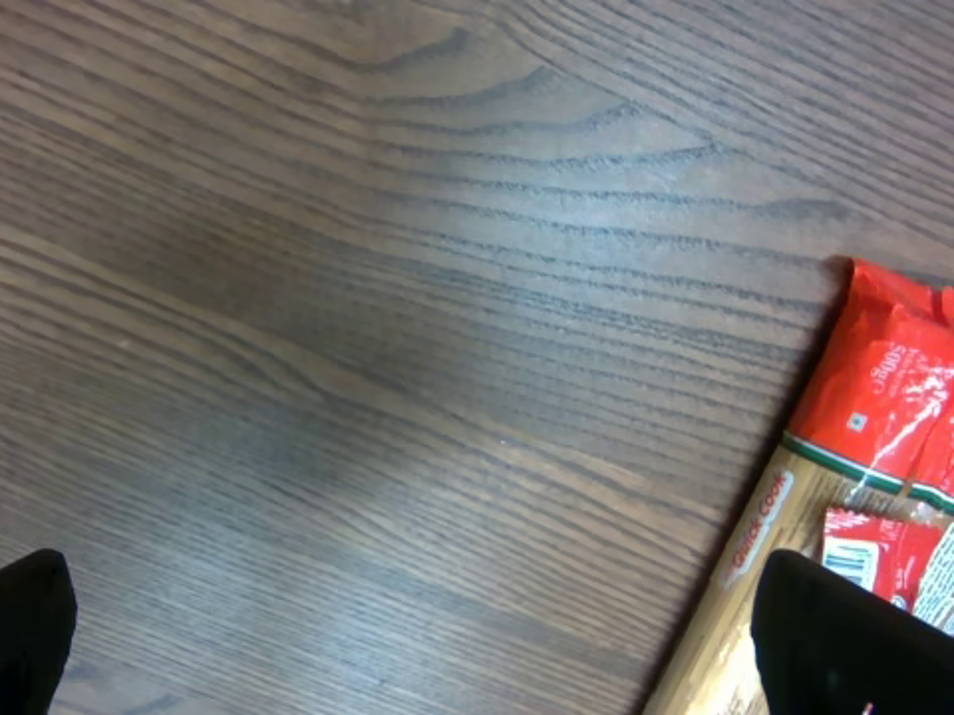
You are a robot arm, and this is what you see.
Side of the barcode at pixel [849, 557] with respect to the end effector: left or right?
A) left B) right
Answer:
B) right
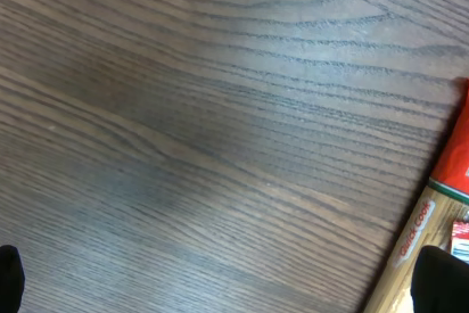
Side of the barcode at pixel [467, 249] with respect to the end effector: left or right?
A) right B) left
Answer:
A) right
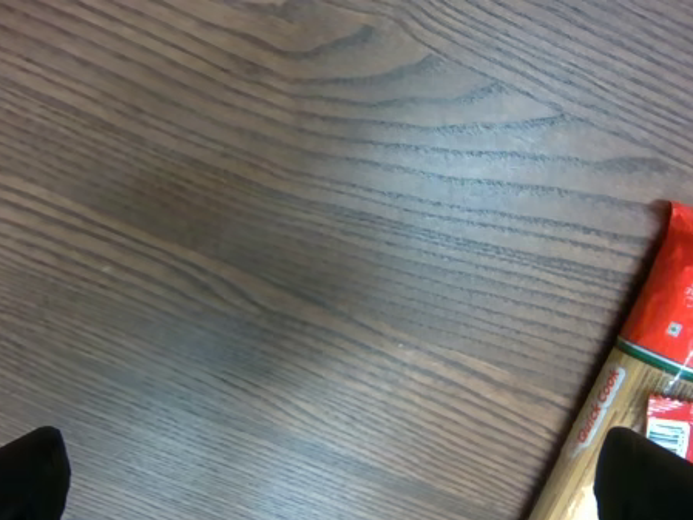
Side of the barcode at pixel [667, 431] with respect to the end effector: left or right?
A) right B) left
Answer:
A) right
